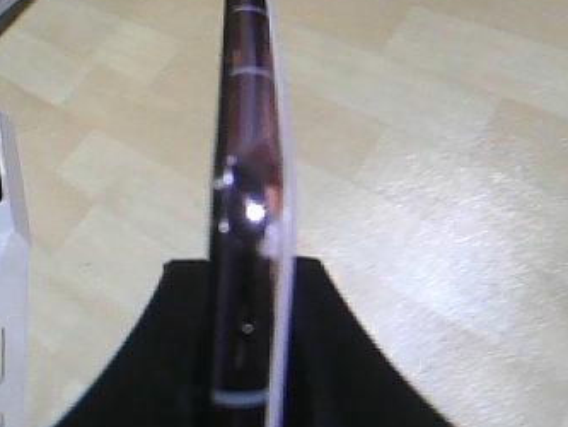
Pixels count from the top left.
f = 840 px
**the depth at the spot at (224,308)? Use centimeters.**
About 10 centimeters

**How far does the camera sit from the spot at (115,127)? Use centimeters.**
About 162 centimeters

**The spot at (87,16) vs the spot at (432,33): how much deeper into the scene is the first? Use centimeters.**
About 31 centimeters

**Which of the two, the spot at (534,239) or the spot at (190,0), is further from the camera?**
The spot at (190,0)

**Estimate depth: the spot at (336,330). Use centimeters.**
About 10 centimeters

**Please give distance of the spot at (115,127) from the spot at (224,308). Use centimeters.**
About 156 centimeters

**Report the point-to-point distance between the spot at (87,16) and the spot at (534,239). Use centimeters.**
About 108 centimeters

